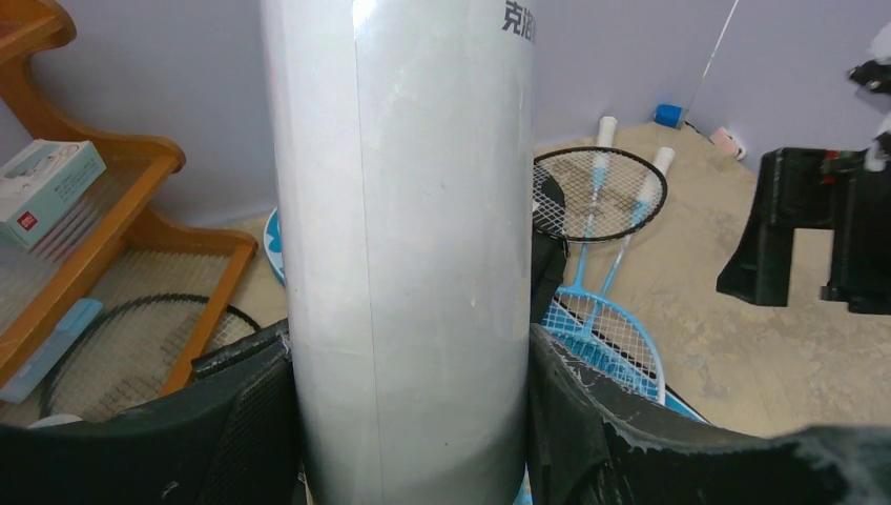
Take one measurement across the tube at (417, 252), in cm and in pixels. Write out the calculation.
Real size ~ 5.3 cm
Endpoints: (286, 252), (530, 252)
Apparent size = 530 - 286 = 244 px
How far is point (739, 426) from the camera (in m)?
0.45
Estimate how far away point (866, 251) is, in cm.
26.0
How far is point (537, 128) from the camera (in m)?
0.75
